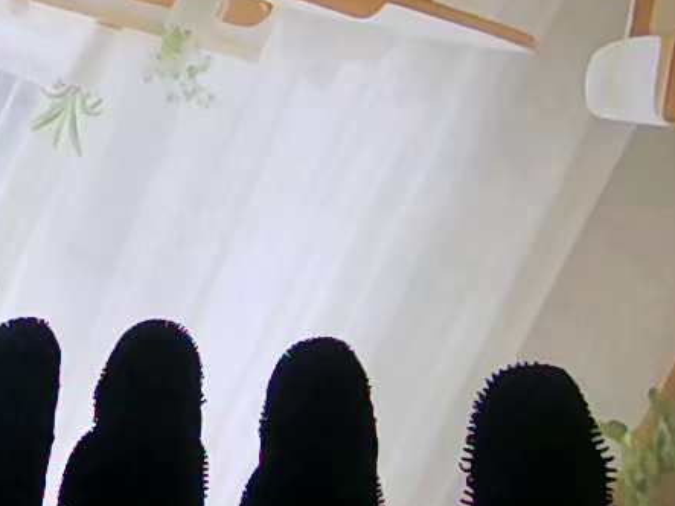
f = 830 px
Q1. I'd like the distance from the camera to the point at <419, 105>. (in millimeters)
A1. Roughly 533 millimeters

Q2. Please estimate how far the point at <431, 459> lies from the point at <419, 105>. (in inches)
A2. Roughly 8.2 inches

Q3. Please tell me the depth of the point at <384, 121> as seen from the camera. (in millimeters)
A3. Roughly 539 millimeters

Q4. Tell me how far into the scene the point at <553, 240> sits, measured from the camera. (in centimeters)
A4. Roughly 50.1 centimeters

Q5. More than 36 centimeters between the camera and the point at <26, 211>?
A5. Yes

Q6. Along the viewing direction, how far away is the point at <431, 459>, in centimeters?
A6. Roughly 50.7 centimeters

